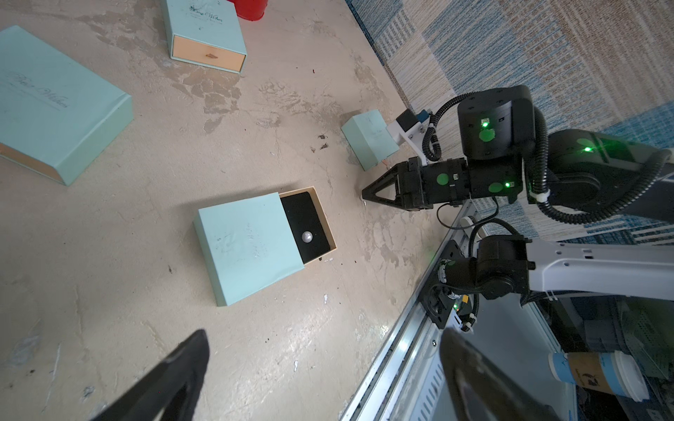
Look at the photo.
> Along the approach axis only, how far from the fingertips to the drawer-style jewelry box at (x=248, y=248) (centimetres)? Tell me briefly.
It's 13.2 centimeters.
> Which way to the drawer-style jewelry box at (x=248, y=248) from the tool tip, left or right? Tell me briefly.
Confirmed: left.
